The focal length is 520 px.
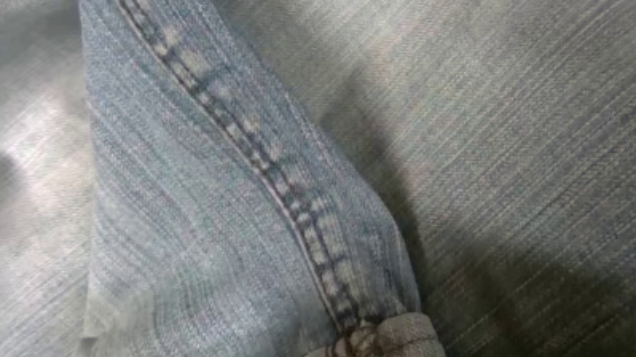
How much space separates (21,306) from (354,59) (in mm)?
111

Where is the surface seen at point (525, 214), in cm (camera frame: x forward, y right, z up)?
(9.6, 4.0, -0.7)

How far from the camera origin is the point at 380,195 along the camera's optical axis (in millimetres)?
114

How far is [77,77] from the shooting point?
14.6cm

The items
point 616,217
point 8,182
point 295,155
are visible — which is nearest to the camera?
point 616,217

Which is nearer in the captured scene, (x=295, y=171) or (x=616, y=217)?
(x=616, y=217)

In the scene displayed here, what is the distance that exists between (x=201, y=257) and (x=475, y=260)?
0.064 metres

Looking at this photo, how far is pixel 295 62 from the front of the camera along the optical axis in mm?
130

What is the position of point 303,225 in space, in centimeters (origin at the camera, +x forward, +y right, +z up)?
(11.0, -0.3, -1.0)

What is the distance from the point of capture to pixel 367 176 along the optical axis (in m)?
0.117

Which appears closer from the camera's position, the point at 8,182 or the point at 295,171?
the point at 295,171

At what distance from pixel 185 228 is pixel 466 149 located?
68mm

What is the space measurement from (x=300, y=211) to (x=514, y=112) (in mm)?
48

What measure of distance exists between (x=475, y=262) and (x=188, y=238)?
0.222ft

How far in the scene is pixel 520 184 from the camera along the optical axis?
9.8 cm

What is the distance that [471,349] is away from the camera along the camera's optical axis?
98 millimetres

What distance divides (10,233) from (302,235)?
88 mm

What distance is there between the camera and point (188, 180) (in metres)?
0.123

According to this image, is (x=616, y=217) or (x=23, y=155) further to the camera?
(x=23, y=155)

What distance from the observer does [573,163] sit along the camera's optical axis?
0.311 feet

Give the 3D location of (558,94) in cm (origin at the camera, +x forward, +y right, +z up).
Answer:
(9.9, 4.7, 1.6)

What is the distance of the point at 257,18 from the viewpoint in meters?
0.132

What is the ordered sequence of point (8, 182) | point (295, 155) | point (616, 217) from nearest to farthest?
point (616, 217)
point (295, 155)
point (8, 182)
